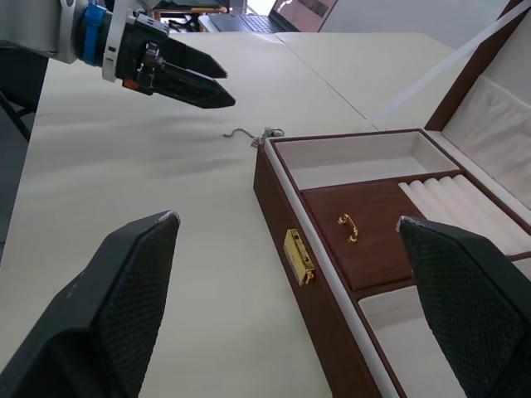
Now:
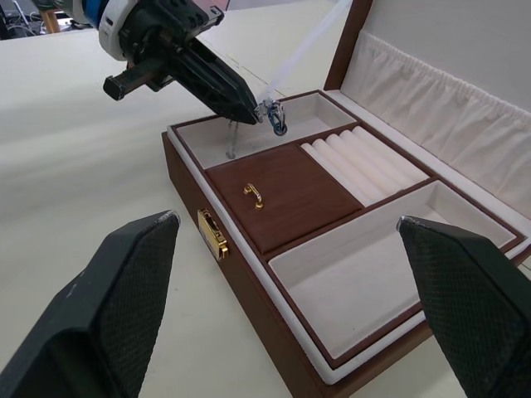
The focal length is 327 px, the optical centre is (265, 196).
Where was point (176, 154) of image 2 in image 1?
[270, 169]
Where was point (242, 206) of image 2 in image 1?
[336, 236]
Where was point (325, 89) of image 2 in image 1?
[426, 128]
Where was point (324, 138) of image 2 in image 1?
[423, 181]
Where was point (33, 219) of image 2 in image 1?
[126, 202]
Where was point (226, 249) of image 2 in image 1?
[311, 277]
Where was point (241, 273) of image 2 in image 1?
[324, 304]
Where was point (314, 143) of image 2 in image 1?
[411, 184]
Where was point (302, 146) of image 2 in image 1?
[399, 185]
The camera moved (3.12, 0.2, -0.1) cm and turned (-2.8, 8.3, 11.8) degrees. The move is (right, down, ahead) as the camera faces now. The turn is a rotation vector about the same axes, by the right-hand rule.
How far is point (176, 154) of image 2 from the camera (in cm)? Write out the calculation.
In image 1: (270, 169)
Lens distortion: small
Corrected for the turn = (270, 169) rotated by (2.8, -8.3, -11.8) degrees = (215, 157)
Parallax in x = 215 - 176 = 39 px
Pixels from centre = 215 - 265 = -50 px
Depth = (focal length · move right - pixels from centre · move ahead) / parallax = (327 · 3.12 - (-50) · (-0.1)) / 39 = (1020.24 - 5) / 39 = 1015.24 / 39 = 26.0 cm
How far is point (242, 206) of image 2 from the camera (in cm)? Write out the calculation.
In image 1: (336, 236)
Lens distortion: small
Corrected for the turn = (336, 236) rotated by (2.8, -8.3, -11.8) degrees = (293, 209)
Parallax in x = 293 - 242 = 51 px
Pixels from centre = 293 - 265 = 28 px
Depth = (focal length · move right - pixels from centre · move ahead) / parallax = (327 · 3.12 - 28 · (-0.1)) / 51 = (1020.24 - (-2.8)) / 51 = 1023.04 / 51 = 20.1 cm
